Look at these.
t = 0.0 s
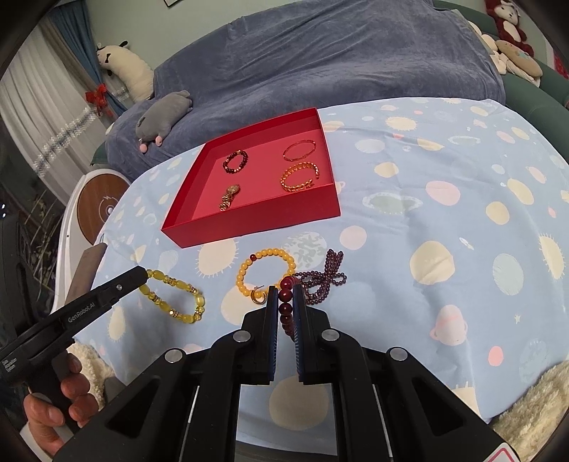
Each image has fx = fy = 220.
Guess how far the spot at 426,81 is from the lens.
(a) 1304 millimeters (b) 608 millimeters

(b)

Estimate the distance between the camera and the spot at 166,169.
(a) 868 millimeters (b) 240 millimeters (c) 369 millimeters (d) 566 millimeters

(d)

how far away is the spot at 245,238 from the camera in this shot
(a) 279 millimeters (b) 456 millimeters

(a)

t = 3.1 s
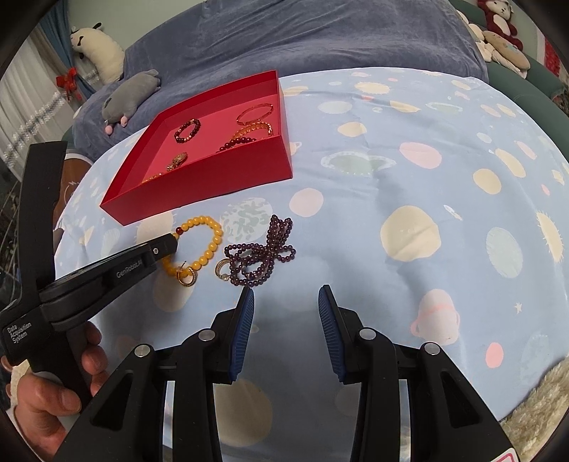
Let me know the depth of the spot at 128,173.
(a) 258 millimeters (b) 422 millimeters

(a)

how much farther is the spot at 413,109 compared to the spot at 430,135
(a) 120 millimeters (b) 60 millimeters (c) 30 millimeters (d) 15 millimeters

(c)

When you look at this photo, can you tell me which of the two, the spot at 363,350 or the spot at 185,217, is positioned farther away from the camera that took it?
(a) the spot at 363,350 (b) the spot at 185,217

(b)

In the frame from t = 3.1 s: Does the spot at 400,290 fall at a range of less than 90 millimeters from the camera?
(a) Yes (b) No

(b)

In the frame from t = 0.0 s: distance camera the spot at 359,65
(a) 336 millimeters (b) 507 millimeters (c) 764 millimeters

(c)

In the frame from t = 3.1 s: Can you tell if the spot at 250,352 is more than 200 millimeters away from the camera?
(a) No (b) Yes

(a)

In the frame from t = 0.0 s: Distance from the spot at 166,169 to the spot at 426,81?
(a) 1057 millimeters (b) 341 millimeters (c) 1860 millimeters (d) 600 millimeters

(a)

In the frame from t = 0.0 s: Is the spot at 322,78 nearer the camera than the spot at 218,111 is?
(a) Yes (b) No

(a)

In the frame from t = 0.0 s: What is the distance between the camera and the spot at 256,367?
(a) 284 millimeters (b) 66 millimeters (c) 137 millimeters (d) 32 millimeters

(b)

